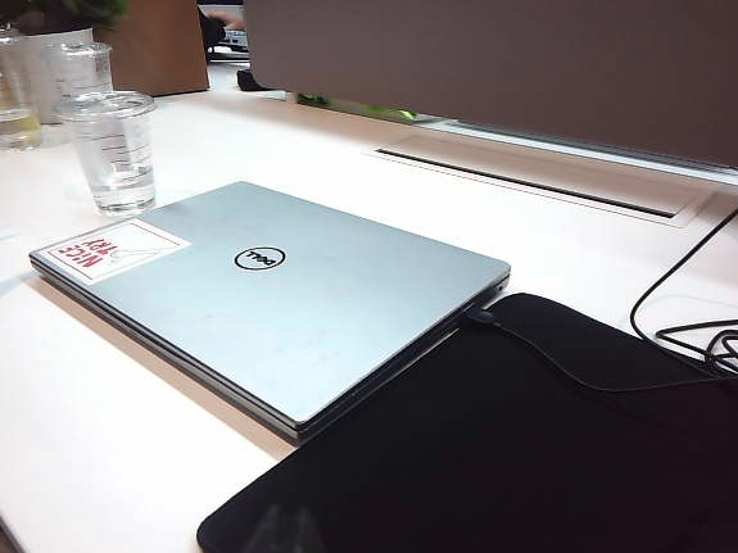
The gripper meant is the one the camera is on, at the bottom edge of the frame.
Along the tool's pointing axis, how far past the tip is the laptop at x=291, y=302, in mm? Looks like 285mm.
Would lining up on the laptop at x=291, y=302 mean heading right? no
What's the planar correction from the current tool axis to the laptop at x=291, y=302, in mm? Move 35mm left and 128mm down.
